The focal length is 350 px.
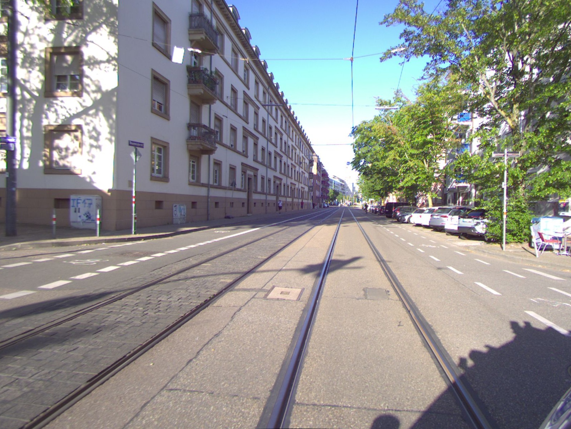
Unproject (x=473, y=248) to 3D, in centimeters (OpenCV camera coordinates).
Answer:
(717, 123, 1325)

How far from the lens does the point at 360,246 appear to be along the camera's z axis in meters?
12.2

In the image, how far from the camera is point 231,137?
1173 inches

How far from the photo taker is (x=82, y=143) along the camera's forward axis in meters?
15.3

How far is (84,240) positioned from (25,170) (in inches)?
261

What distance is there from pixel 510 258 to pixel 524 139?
414 centimetres

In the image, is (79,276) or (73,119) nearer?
(79,276)

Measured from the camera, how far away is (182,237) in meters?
14.3

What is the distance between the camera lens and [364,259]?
9413 mm

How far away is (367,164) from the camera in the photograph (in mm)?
44572

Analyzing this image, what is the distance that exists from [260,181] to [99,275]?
3284cm

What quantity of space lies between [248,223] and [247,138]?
13.3m

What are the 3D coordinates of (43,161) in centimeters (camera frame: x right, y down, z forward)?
(-1043, -219, 1568)

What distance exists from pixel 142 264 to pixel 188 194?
46.4 feet

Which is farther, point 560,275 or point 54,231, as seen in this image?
point 54,231

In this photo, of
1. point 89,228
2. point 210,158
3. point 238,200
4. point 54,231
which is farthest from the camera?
point 238,200

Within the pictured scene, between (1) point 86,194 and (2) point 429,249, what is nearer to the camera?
(2) point 429,249

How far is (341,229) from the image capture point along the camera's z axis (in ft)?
64.5

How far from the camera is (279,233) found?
16721 millimetres

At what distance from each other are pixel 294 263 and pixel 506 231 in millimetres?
9838

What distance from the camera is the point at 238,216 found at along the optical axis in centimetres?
3000

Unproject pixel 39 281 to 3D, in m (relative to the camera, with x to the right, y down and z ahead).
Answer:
(-4.30, 1.13, 6.39)

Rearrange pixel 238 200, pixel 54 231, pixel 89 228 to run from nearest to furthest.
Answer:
pixel 54 231 < pixel 89 228 < pixel 238 200
